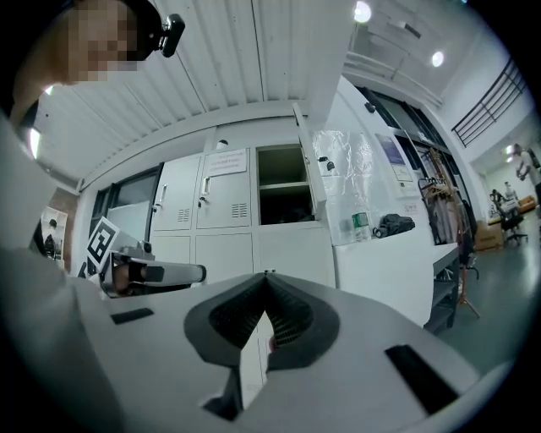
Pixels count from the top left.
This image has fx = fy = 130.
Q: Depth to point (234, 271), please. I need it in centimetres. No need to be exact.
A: 48 cm
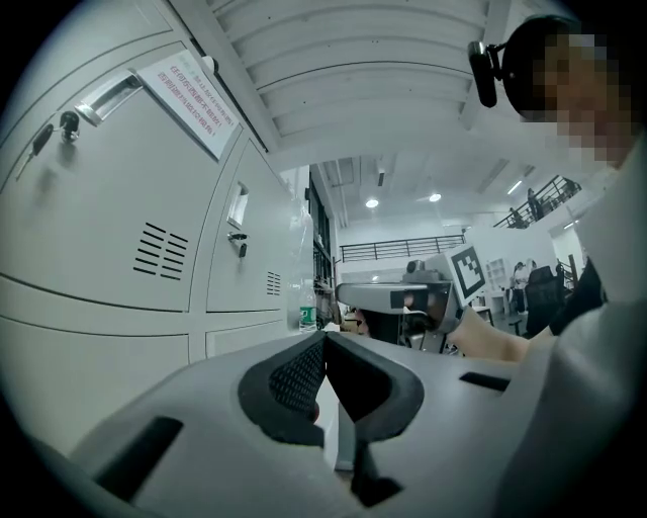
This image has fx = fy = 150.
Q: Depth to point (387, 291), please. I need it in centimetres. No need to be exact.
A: 15 cm
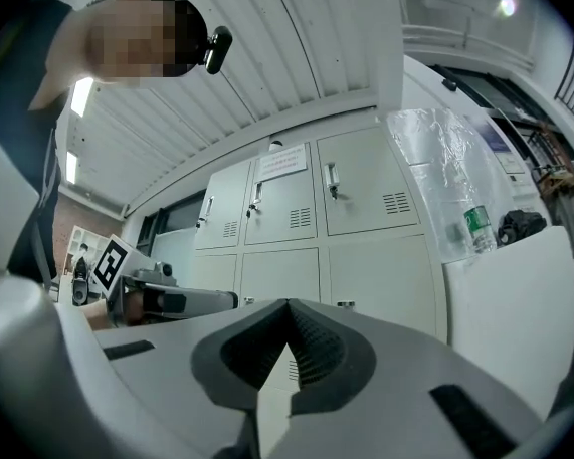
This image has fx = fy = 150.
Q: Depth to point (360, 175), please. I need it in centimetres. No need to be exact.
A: 44 cm
